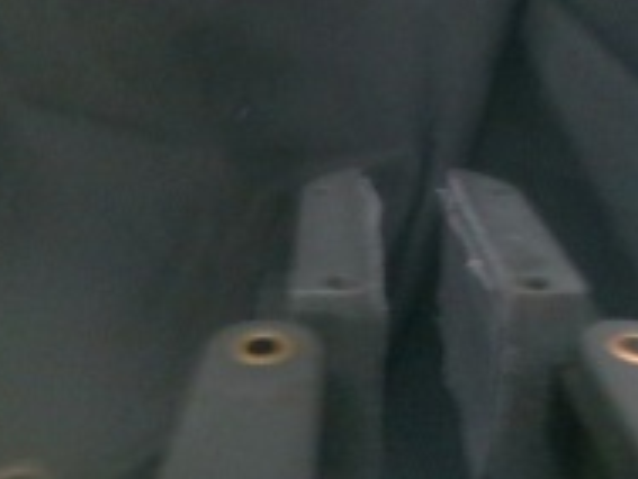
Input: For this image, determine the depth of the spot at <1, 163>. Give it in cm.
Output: It's roughly 16.6 centimetres from the lens.
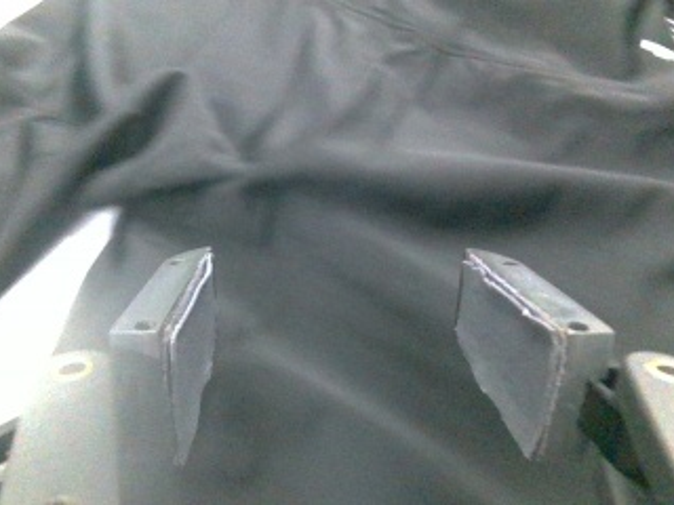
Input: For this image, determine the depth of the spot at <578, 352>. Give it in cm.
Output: It's roughly 7.2 centimetres from the lens.
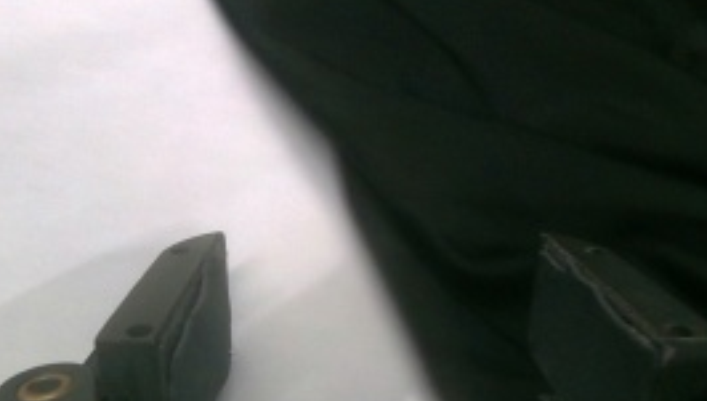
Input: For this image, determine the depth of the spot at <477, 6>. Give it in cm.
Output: It's roughly 16.8 centimetres from the lens.
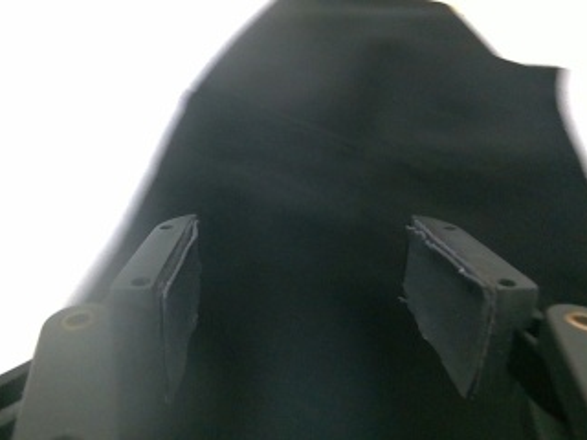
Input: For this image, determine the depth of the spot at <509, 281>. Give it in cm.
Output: It's roughly 7.1 centimetres from the lens.
